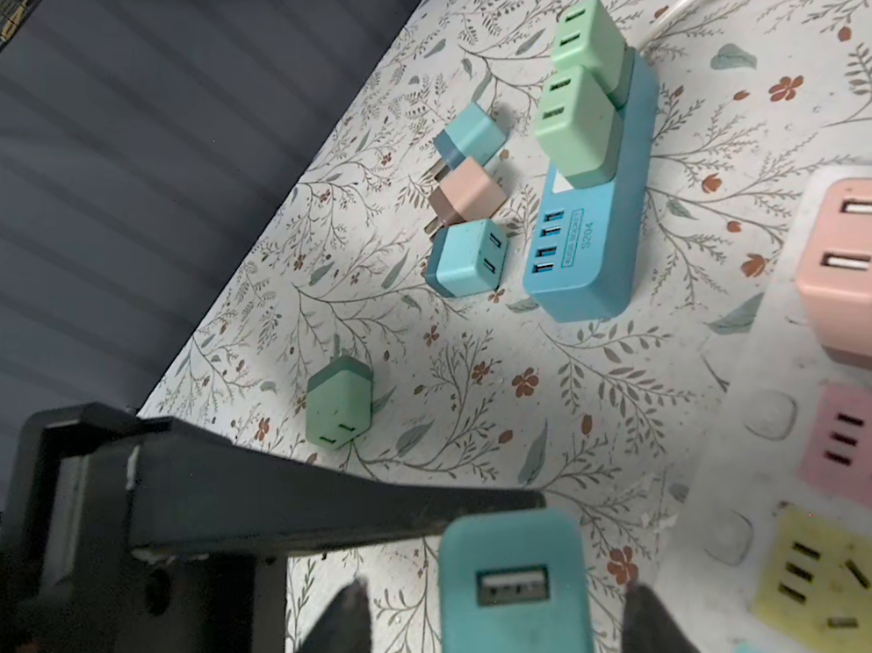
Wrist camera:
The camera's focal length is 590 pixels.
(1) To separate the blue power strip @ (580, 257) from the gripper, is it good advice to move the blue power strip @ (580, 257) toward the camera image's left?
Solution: No
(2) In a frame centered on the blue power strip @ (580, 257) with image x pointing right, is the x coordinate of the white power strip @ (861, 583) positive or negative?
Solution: Positive
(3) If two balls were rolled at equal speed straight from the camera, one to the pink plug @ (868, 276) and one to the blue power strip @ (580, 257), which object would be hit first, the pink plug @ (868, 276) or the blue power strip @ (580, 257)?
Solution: The pink plug
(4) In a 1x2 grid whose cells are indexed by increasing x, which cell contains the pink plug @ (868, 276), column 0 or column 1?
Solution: Column 1
